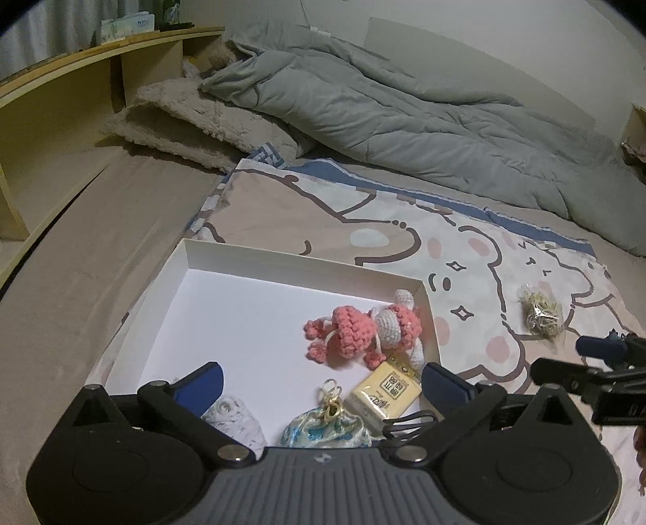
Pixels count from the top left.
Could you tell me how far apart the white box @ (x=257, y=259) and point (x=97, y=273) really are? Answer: 259mm
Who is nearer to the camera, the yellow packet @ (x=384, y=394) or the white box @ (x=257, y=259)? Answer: the yellow packet
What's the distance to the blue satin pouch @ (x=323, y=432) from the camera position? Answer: 255mm
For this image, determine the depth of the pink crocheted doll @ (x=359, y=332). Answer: 302mm
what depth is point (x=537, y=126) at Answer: 763mm
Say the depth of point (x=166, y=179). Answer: 532mm
